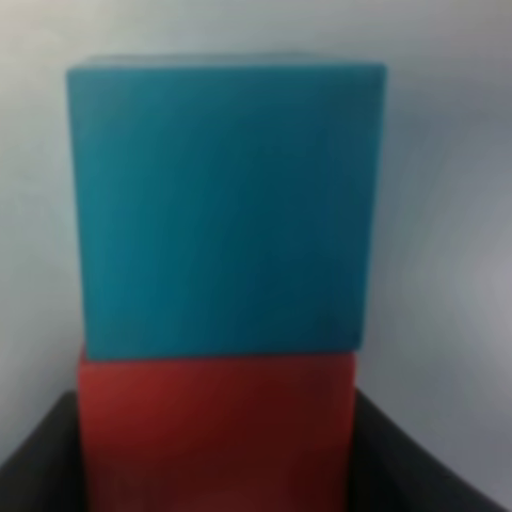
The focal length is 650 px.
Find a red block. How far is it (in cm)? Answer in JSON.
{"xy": [238, 434], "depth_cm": 10.5}
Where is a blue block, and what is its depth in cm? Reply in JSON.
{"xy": [226, 170], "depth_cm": 9.0}
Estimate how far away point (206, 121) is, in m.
0.088
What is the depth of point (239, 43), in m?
0.125
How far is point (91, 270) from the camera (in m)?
0.094
